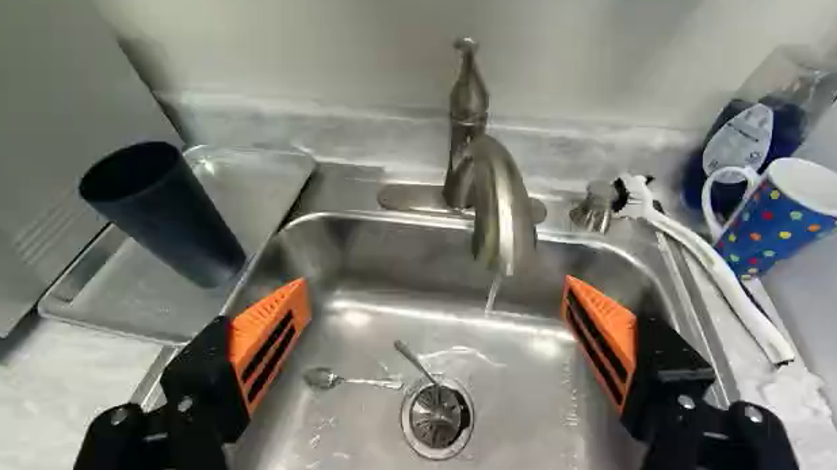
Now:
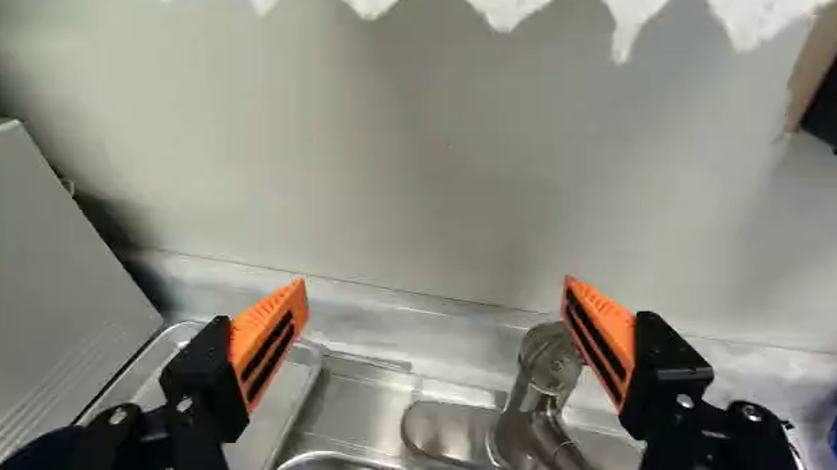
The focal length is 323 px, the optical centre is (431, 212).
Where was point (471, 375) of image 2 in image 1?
[430, 170]
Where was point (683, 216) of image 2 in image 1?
[567, 2]
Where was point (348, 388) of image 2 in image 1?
[338, 181]
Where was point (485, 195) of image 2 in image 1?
out of view
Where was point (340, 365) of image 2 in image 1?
[331, 169]
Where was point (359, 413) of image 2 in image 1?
[348, 194]
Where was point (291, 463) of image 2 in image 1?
[302, 219]
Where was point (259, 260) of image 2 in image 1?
[256, 88]
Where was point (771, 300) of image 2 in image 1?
[638, 79]
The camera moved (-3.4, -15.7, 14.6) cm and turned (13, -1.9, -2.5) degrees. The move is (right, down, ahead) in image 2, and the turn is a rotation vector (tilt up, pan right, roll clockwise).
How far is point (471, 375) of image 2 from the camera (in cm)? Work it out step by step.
Same point in image 1: (430, 170)
Lens distortion: small
Without the rotation = (430, 170) rotated by (-13, 1.9, 2.5) degrees = (441, 244)
Shift in y = 244 - 375 = -131 px
Pixels from centre = 244 - 212 = 32 px
Depth = (focal length · move down - pixels from centre · move ahead) / shift = (323 · (-15.7) - 32 · 14.6) / (-131) = (-5071.1 - 467.2) / (-131) = -5538.3 / (-131) = 42.3 cm
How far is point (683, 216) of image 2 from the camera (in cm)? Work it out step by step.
Same point in image 1: (567, 2)
Lens distortion: small
Without the rotation = (567, 2) rotated by (-13, 1.9, 2.5) degrees = (571, 98)
Shift in y = 98 - 216 = -118 px
Pixels from centre = 98 - 212 = -114 px
Depth = (focal length · move down - pixels from centre · move ahead) / shift = (323 · (-15.7) - (-114) · 14.6) / (-118) = (-5071.1 - (-1664.4)) / (-118) = -3406.7 / (-118) = 28.9 cm
